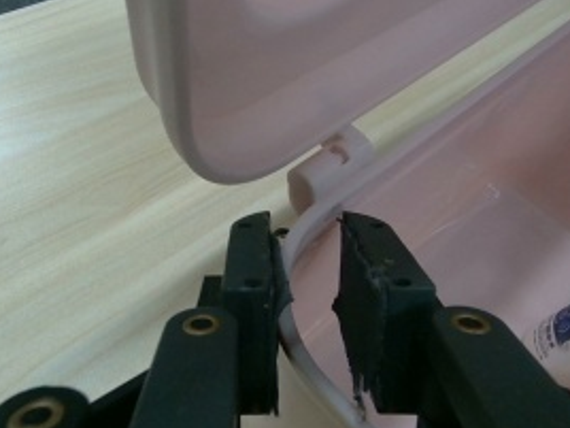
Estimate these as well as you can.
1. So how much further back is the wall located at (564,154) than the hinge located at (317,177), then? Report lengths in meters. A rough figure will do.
around 0.14 m
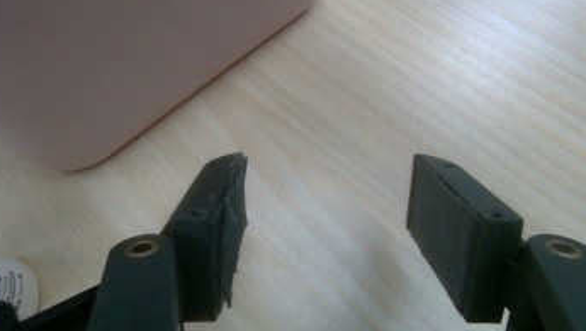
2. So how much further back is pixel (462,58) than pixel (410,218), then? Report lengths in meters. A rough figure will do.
around 0.07 m
